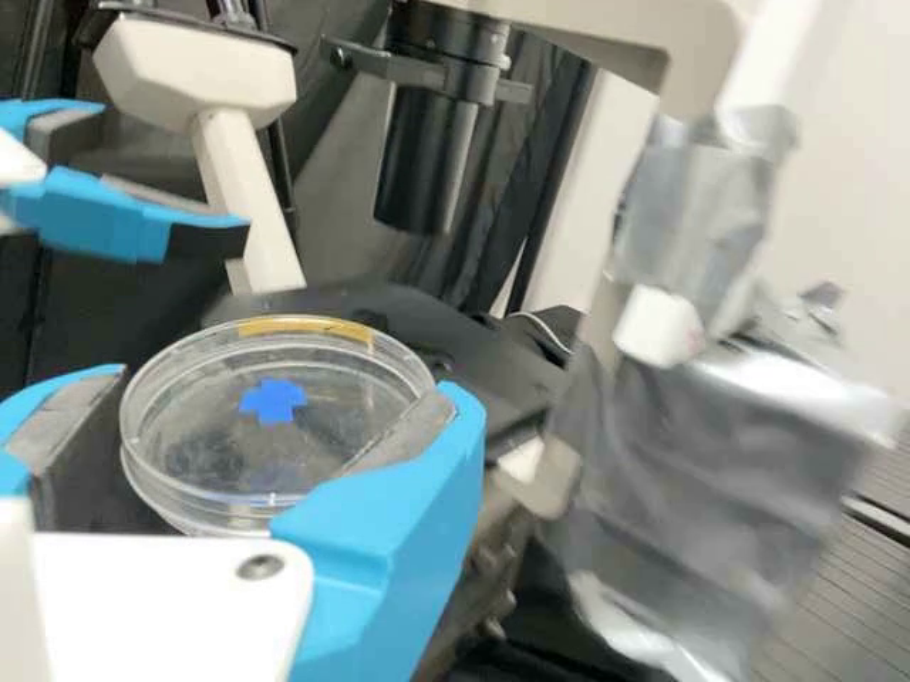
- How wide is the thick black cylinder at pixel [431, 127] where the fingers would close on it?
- 4.2 cm
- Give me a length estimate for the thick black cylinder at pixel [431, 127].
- 6.9 cm
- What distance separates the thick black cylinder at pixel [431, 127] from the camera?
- 31.7 cm
